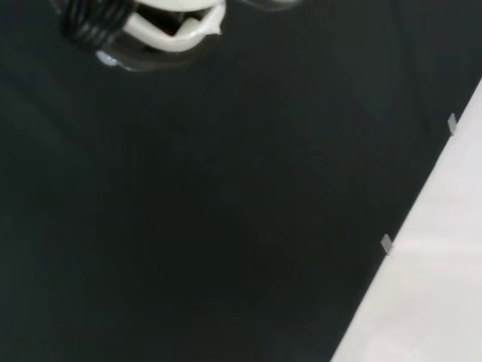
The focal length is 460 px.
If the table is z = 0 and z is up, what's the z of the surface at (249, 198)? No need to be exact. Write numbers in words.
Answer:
zero centimetres
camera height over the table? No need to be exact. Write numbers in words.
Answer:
thirty-three centimetres
